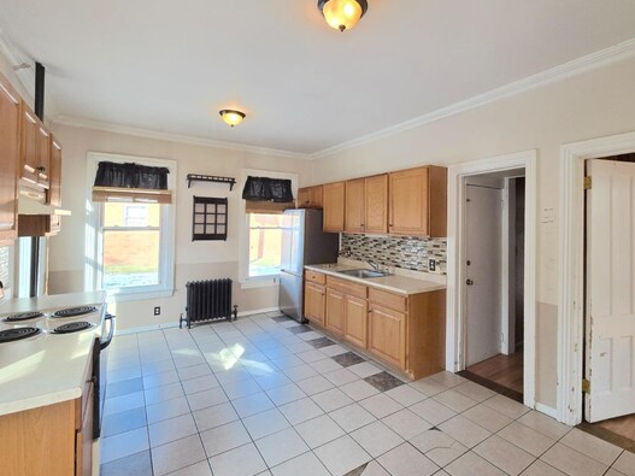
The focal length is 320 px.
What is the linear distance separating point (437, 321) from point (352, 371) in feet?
3.32

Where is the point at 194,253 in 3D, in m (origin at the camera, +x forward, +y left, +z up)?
(4.89, 1.77, -0.22)

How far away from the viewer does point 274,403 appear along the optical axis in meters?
2.79

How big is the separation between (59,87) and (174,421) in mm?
3132

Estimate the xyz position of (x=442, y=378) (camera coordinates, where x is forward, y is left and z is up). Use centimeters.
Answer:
(314, -124, -137)

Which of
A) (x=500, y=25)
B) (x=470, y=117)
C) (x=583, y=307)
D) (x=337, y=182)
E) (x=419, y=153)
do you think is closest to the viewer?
(x=500, y=25)

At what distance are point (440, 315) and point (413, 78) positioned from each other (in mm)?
2264

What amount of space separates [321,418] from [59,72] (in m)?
3.54

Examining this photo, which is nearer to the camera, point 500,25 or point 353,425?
point 500,25

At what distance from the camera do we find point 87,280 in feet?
14.0

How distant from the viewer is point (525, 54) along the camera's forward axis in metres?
2.14

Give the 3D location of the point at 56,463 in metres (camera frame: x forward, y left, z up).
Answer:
(1.39, 1.01, -0.88)

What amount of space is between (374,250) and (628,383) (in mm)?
2801

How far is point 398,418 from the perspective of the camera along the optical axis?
99.2 inches

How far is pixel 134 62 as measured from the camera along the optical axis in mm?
2577

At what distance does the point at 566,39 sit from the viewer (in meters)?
1.93

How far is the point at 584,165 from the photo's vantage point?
230 centimetres

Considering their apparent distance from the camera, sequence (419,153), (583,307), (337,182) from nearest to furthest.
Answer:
(583,307)
(419,153)
(337,182)

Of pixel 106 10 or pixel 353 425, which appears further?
pixel 353 425

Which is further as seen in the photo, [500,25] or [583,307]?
[583,307]

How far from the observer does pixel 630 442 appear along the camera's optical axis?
214cm

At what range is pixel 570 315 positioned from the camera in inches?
91.2

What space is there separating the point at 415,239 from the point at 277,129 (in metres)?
2.25
